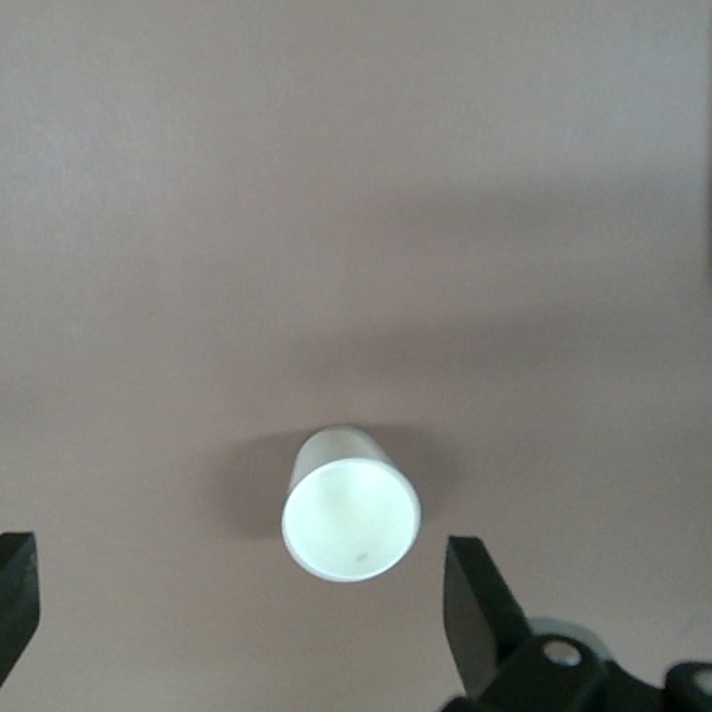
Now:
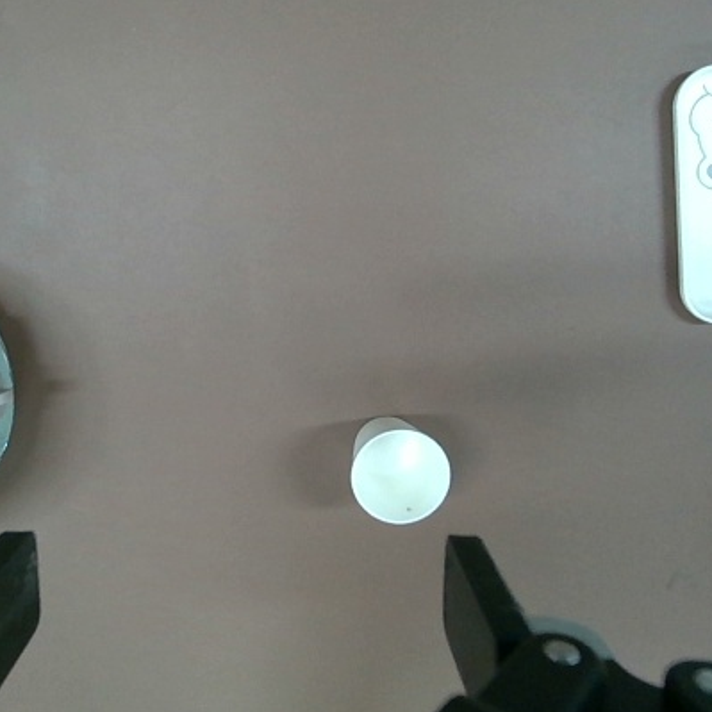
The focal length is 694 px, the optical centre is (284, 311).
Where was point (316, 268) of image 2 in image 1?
[247, 232]
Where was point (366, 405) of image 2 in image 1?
[313, 411]
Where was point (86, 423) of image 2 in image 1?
out of view
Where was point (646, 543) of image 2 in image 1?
[663, 580]
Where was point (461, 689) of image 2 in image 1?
on the gripper
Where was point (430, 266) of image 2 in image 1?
[400, 231]
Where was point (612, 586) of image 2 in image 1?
[618, 631]
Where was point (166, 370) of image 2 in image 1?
[49, 365]
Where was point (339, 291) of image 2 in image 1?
[278, 263]
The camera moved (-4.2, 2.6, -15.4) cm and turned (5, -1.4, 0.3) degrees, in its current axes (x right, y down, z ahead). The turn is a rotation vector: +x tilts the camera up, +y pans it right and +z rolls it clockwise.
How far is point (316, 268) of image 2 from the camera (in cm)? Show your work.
Match in image 1: (247, 232)
Lens distortion: small
With the camera's turn undone = (247, 232) rotated by (-5, 1.4, -0.3) degrees = (264, 293)
Parallax in x = 264 - 316 = -52 px
Pixels from centre = 264 - 284 = -20 px
Depth = (focal length * move right - pixels from centre * move ahead) / parallax = (694 * (-4.2) - (-20) * (-15.4)) / (-52) = (-2914.8 - 308) / (-52) = -3222.8 / (-52) = 62.0 cm
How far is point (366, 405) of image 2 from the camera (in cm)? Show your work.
Match in image 1: (313, 411)
Lens distortion: small
With the camera's turn undone = (313, 411) rotated by (-5, 1.4, -0.3) degrees = (331, 474)
Parallax in y = 474 - 405 = 69 px
Pixels from centre = 474 - 311 = 163 px
Depth = (focal length * move down - pixels from centre * move ahead) / parallax = (694 * 2.6 - 163 * (-15.4)) / 69 = (1804.4 - (-2510.2)) / 69 = 4314.6 / 69 = 62.5 cm
